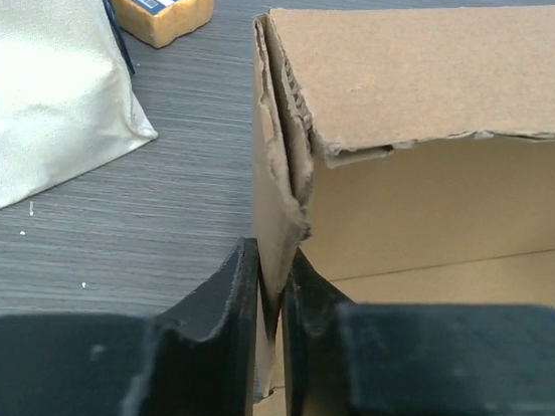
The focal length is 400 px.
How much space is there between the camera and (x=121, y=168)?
278 millimetres

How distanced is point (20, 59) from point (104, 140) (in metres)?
0.067

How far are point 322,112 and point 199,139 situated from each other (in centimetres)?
21.5

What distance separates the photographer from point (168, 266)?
0.818ft

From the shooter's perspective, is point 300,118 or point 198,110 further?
point 198,110

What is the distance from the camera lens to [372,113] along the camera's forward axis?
0.313ft

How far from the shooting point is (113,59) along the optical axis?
227mm

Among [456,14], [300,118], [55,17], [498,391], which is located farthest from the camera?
[55,17]

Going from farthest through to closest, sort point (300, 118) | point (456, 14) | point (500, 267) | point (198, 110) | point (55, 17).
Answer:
point (198, 110) > point (500, 267) > point (55, 17) > point (456, 14) > point (300, 118)

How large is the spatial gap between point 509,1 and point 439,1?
81 millimetres

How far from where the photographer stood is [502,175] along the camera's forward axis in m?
0.192

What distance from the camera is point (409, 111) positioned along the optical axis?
9.7 cm

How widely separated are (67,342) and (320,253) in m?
0.198

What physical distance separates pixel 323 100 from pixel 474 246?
19.5 centimetres

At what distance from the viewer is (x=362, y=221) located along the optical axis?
205 millimetres

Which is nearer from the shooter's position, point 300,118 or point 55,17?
point 300,118

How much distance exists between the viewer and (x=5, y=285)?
234 millimetres

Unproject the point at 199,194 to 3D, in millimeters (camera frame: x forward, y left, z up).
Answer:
(275, 54, 10)

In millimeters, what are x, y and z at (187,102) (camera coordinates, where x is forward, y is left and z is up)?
(311, 71, 83)

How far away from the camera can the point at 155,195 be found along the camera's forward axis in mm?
271

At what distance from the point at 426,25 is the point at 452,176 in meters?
0.085

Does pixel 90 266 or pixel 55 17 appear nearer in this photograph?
pixel 55 17

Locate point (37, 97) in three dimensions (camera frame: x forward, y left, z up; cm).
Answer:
(22.4, 13.7, 6.3)
